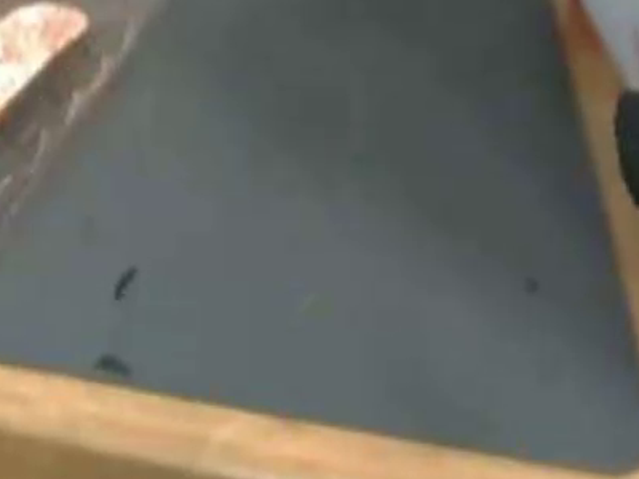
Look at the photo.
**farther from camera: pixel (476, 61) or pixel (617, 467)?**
pixel (476, 61)

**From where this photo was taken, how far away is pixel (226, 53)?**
35 cm

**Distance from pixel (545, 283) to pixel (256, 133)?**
12 cm

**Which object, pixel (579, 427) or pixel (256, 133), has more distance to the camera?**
pixel (256, 133)

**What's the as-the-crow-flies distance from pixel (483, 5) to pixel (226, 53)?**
13 cm

